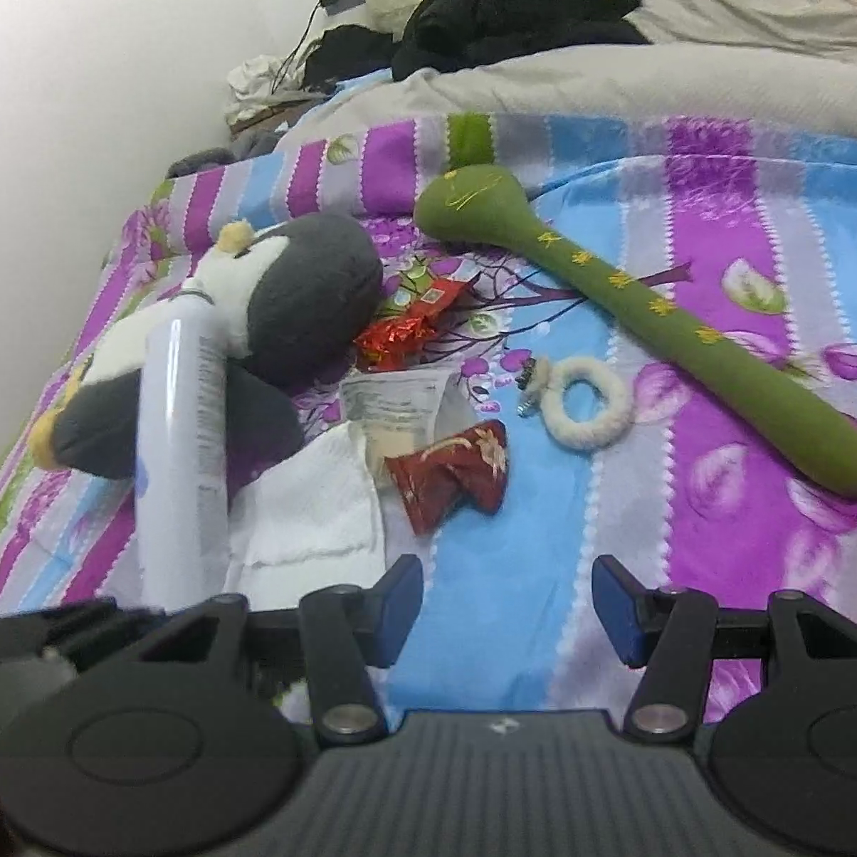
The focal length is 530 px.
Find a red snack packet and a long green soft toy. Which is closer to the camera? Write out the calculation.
Red snack packet: pixel (468, 464), depth ≈ 26.5 cm
Long green soft toy: pixel (480, 203), depth ≈ 40.8 cm
Depths: 26.5 < 40.8
Answer: red snack packet
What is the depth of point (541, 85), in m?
0.465
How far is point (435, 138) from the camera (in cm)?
47.3
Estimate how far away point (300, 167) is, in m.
0.531
